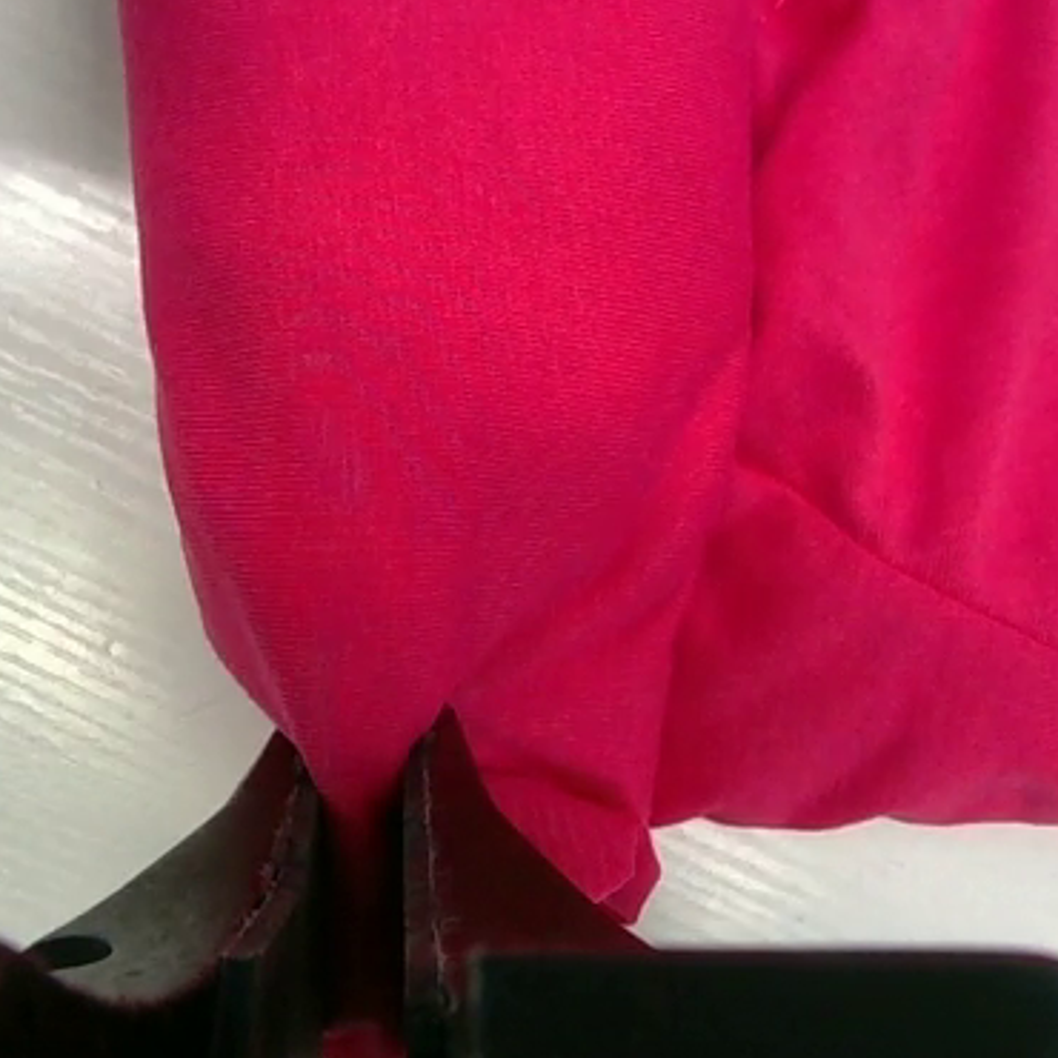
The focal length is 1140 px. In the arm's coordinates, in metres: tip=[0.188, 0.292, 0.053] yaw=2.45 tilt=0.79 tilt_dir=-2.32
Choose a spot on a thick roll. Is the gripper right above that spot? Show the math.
Thick roll: pixel (438, 327)
Where the gripper would land: (373, 697)
Offset right in the image ~ 0.010 m
Offset up in the image ~ 0.052 m
Image right, in the arm's axes = (cos(yaw), sin(yaw)) = (cos(2.45), sin(2.45)) = (-0.770, 0.638)
Image up, in the arm's axes = (-sin(yaw), cos(yaw)) = (-0.638, -0.770)
Move = offset right * image right + offset up * image up = 0.010 * (-0.770, 0.638) + 0.052 * (-0.638, -0.770) = (-0.041, -0.034) m
Goal = tip + move = (0.188, 0.292) + (-0.041, -0.034) = (0.147, 0.258) m
Length of the move = sqrt((-0.041)**2 + (-0.034)**2) = 0.053 m
Lined up (within 0.02 m)? 0.053 >= 0.02, so no
